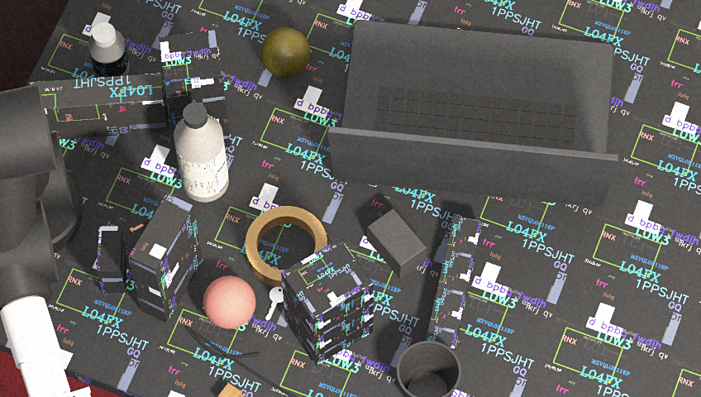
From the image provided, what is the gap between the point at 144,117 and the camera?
292.1 cm

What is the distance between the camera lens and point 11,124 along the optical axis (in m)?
2.499

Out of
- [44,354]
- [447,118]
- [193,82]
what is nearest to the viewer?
[44,354]

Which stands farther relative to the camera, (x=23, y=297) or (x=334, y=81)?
(x=334, y=81)

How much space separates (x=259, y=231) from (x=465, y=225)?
0.868 ft

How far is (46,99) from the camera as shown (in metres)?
2.885

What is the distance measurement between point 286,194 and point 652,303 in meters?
0.494

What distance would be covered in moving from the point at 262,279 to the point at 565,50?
0.518 meters

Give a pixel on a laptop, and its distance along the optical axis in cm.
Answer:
[476,107], 296.5 cm

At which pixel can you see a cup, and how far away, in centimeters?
(428, 370), 281.2 centimeters

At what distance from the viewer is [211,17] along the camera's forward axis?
3.038 m

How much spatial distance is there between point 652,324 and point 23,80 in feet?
3.810

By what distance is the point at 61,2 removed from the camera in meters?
3.550

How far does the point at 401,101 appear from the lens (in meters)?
2.968

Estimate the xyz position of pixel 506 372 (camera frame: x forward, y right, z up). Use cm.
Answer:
(282.1, 19.6, -21.9)

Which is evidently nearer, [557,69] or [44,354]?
[44,354]

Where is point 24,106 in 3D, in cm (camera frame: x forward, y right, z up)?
(250.7, -36.5, 10.3)

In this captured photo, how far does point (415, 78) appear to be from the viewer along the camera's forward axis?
2983 millimetres

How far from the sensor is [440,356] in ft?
9.113
